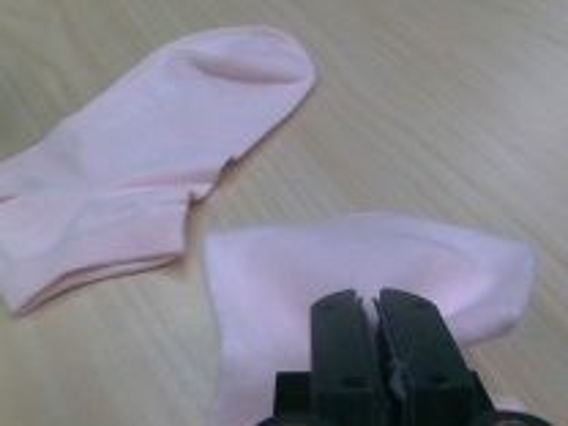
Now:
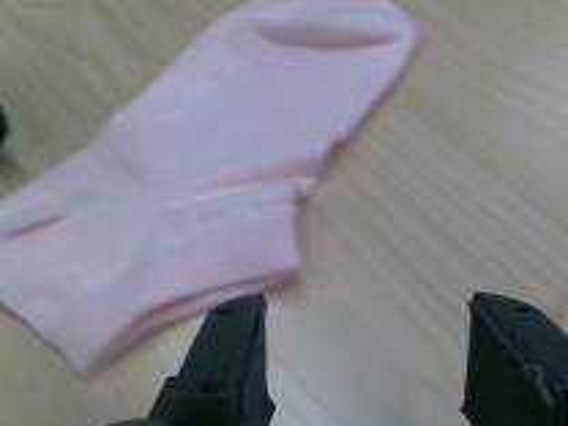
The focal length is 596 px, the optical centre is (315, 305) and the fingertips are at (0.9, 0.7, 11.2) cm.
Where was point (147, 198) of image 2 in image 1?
[80, 189]
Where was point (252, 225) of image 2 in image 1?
[153, 217]
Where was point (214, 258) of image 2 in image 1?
[121, 239]
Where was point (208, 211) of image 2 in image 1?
[124, 203]
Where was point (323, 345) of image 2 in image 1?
[192, 308]
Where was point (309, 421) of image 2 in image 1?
[170, 357]
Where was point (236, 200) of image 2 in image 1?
[144, 197]
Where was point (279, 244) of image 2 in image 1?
[171, 233]
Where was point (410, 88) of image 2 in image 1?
[302, 121]
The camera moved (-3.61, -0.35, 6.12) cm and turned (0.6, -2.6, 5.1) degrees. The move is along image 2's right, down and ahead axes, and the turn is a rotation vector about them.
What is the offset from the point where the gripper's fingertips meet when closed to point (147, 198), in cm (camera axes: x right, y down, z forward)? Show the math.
In image 1: (80, 189)
Lens distortion: small
With the camera's turn undone = (80, 189) rotated by (-0.6, 2.6, -5.1) degrees = (102, 217)
Shift in x = 102 - 147 = -45 px
Pixels from centre = 102 - 315 = -213 px
Depth = (focal length * move right - pixels from centre * move ahead) / shift = (596 * (-3.61) - (-213) * 6.12) / (-45) = (-2151.56 - (-1303.56)) / (-45) = -848 / (-45) = 18.8 cm
Right of the camera = (x - centre x) * depth / focal length = (147 - 315) * 18.8 / 596 = -5.3 cm
Down from the camera = (y - centre y) * depth / focal length = (198 - 305) * 18.8 / 596 = -3.4 cm
From the fingertips = (right, down, depth) - fingertips = (-5.3, -3.4, 18.8) - (0.9, 0.7, 11.2) = (-6.2, -4.1, 7.6) cm
Between the fingers? no
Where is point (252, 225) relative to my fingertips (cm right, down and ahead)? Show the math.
In image 1: (153, 217)
Lens distortion: small
With the camera's turn undone = (153, 217) rotated by (-0.6, 2.6, -5.1) degrees = (175, 238)
Shift in x = 175 - 252 = -77 px
Pixels from centre = 175 - 315 = -140 px
Depth = (focal length * move right - pixels from centre * move ahead) / shift = (596 * (-3.61) - (-140) * 6.12) / (-77) = (-2151.56 - (-856.8)) / (-77) = -1294.76 / (-77) = 16.8 cm
Right of the camera = (x - centre x) * depth / focal length = (252 - 315) * 16.8 / 596 = -1.8 cm
Down from the camera = (y - centre y) * depth / focal length = (225 - 305) * 16.8 / 596 = -2.3 cm
From the fingertips = (right, down, depth) - fingertips = (-1.8, -2.3, 16.8) - (0.9, 0.7, 11.2) = (-2.7, -3.0, 5.6) cm
Between the fingers? no
